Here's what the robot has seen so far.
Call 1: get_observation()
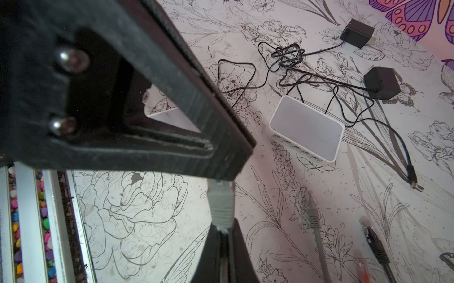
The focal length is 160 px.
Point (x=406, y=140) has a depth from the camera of ten inches.
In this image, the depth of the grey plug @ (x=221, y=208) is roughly three inches.
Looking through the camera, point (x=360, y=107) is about eleven inches away.
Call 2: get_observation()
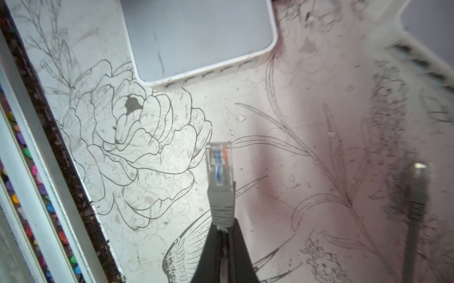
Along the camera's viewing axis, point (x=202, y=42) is four inches out.
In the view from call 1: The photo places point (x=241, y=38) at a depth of thirteen inches.
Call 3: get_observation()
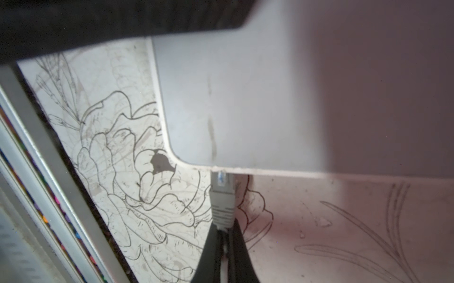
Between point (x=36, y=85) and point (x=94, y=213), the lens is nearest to point (x=36, y=85).
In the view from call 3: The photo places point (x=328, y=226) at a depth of three inches.
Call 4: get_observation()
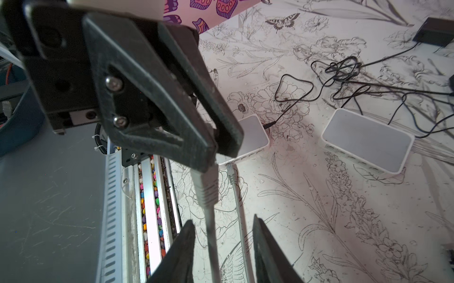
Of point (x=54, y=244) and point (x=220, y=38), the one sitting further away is point (x=220, y=38).
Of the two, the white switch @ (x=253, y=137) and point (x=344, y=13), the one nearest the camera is the white switch @ (x=253, y=137).
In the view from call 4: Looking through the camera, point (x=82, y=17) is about three inches away.
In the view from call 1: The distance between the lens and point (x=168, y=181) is nine inches.
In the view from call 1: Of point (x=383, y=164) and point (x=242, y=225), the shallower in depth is point (x=242, y=225).
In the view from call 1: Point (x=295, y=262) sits eight inches from the camera.
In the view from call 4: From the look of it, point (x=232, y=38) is eighteen inches from the camera.
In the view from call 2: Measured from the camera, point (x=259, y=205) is five inches away.
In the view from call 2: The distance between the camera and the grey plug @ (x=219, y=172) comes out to three inches.
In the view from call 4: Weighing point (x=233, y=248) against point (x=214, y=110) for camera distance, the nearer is point (x=214, y=110).
